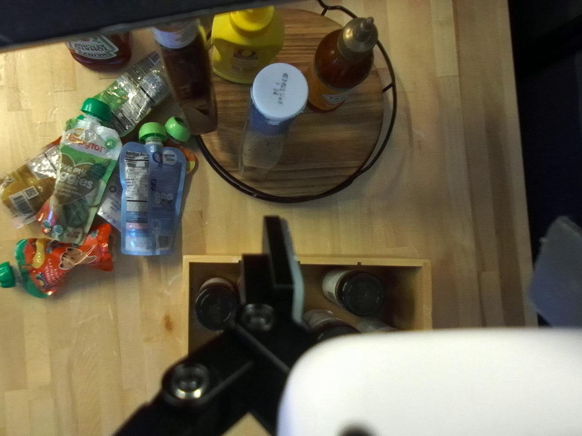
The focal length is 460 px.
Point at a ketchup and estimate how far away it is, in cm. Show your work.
Position in the image: (101, 52)
Endpoints: (73, 57), (131, 49)
Apparent size = √((131 − 73)² + (57 − 49)²) = 59 px
Physical size ≈ 6.7 cm
Depth = focal length × physical size ÷ apparent size = 460 × 6.7 ÷ 59 = 52.2 cm
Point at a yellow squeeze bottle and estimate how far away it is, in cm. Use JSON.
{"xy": [249, 30], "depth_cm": 40.5}
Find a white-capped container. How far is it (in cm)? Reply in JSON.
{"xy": [280, 85], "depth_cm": 33.4}
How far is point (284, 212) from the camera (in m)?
0.563
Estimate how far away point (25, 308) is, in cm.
55.0
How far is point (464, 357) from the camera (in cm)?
8.4
